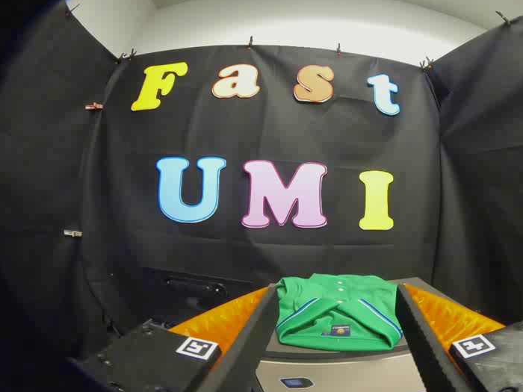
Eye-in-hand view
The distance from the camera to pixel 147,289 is 61.4 centimetres.
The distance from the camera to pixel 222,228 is 101.7 centimetres.
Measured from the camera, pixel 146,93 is 114.7 centimetres away.
